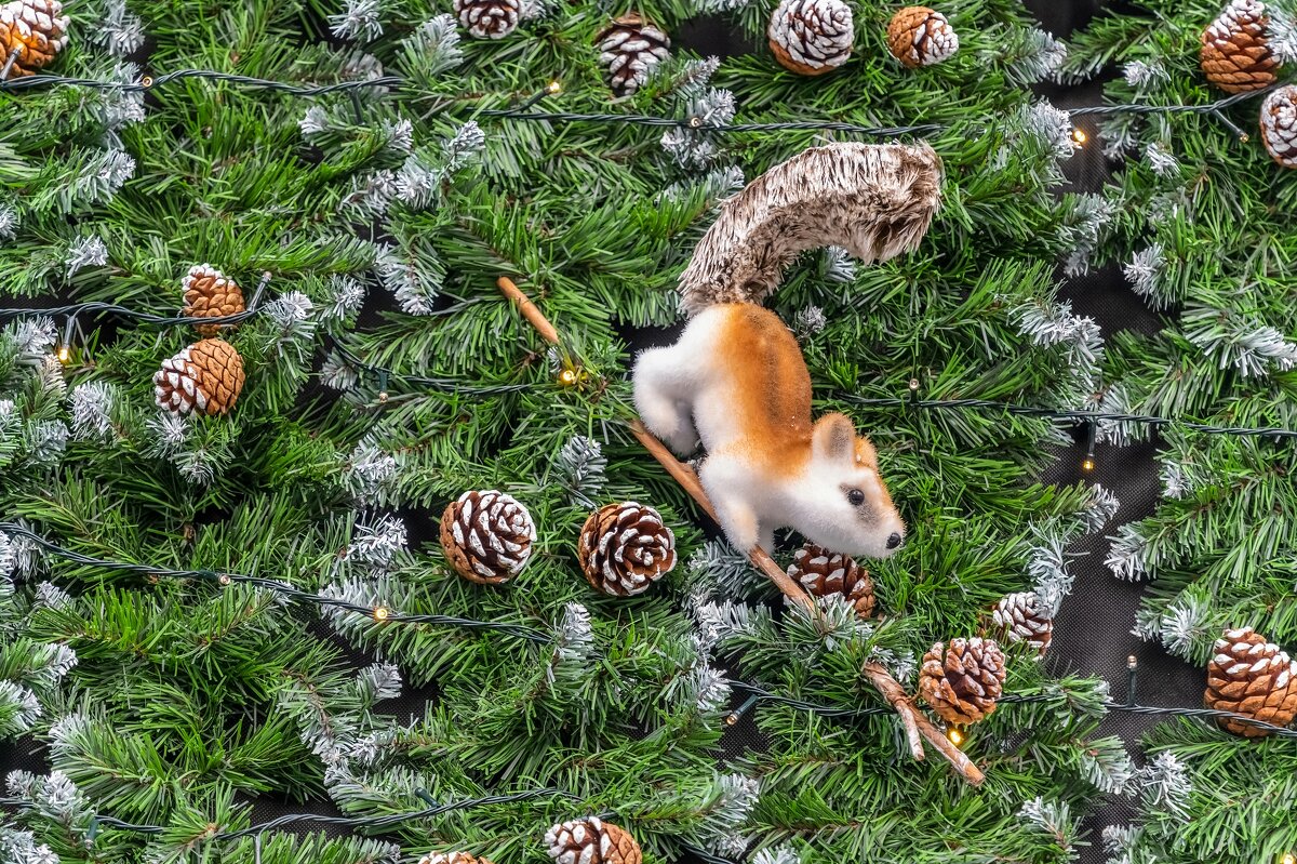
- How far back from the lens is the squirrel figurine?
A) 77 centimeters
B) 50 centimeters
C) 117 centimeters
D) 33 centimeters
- C
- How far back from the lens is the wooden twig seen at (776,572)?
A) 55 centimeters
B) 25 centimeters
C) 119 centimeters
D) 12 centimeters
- C
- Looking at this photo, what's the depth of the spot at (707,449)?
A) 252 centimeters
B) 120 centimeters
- B
